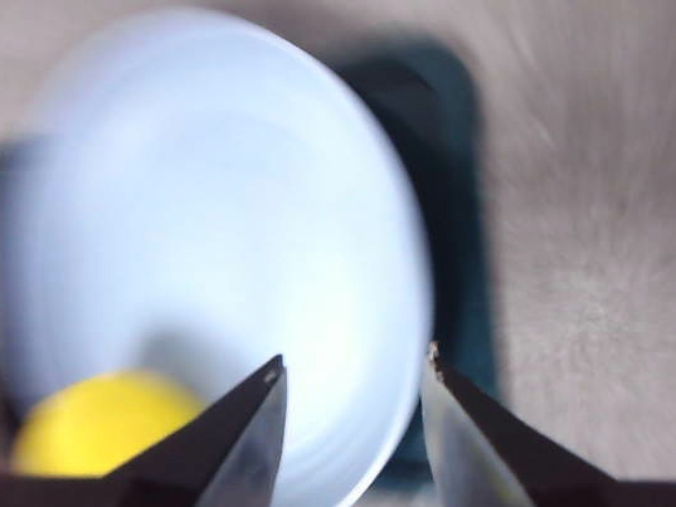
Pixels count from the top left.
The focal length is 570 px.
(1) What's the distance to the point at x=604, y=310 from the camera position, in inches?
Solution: Looking through the camera, the point at x=604, y=310 is about 7.1 in away.
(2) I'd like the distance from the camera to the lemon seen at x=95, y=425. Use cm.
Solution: The lemon seen at x=95, y=425 has a depth from the camera of 20.0 cm.
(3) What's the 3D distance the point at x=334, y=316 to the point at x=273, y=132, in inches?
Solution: A string stretched from the point at x=334, y=316 to the point at x=273, y=132 would measure 2.8 in.
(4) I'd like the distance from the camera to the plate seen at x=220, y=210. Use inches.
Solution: The plate seen at x=220, y=210 lies at roughly 9.1 in from the camera.
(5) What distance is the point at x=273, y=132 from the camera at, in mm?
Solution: The point at x=273, y=132 has a depth from the camera of 212 mm.
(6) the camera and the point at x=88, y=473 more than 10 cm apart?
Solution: Yes.
